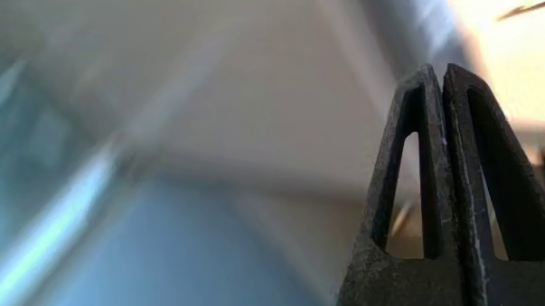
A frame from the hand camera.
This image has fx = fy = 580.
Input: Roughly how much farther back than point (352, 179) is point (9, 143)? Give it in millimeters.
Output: approximately 274 millimeters
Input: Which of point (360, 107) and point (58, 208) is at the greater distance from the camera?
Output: point (58, 208)
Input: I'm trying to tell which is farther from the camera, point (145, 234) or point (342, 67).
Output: point (145, 234)
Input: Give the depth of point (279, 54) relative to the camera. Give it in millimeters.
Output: approximately 523 millimeters
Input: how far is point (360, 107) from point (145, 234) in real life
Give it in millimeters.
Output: approximately 535 millimeters
